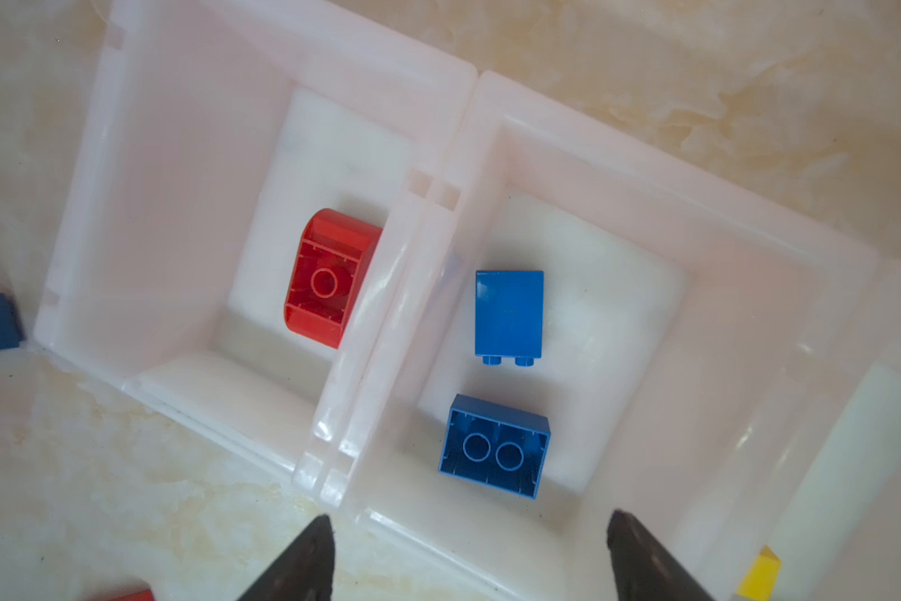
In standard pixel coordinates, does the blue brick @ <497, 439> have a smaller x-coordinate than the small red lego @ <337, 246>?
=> no
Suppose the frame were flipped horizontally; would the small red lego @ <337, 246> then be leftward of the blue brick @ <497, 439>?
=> no
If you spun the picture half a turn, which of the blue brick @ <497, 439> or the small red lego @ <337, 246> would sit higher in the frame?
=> the blue brick
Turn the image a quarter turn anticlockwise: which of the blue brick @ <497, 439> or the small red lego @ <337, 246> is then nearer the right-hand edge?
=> the blue brick
